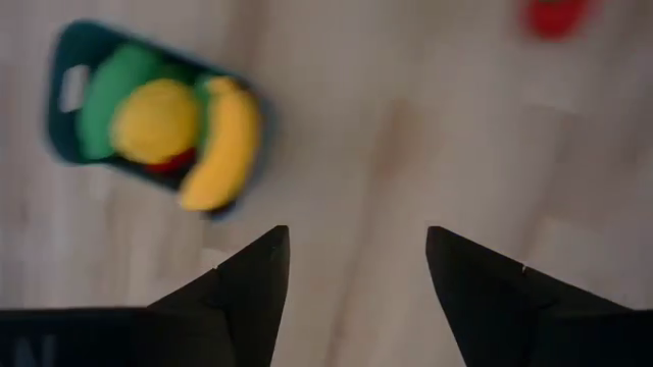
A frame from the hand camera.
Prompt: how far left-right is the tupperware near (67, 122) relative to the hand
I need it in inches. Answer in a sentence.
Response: In the left-right direction, the tupperware near (67, 122) is displaced from the claw by 8.1 in to the left.

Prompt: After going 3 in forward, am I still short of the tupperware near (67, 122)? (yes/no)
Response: yes

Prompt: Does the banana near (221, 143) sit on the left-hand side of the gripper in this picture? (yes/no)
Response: yes

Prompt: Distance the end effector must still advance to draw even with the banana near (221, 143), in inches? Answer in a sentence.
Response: In the pointing direction, the distance still to close between the jaws and the banana near (221, 143) is 4.3 in.

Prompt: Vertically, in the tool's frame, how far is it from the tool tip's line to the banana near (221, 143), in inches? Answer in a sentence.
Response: Measured in the wrist cam image, the banana near (221, 143)'s vertical distance from the end effector's aim line is 0.4 in up.

